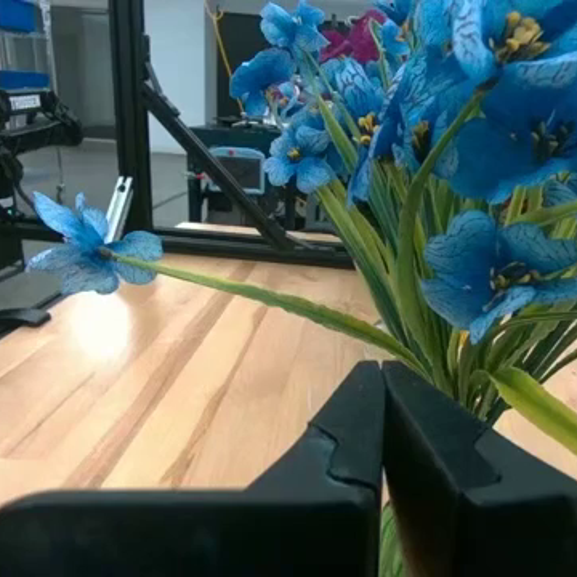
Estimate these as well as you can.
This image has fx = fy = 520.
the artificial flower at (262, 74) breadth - 2.1 cm
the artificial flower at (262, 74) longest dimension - 3.1 cm
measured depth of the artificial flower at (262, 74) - 25.6 cm
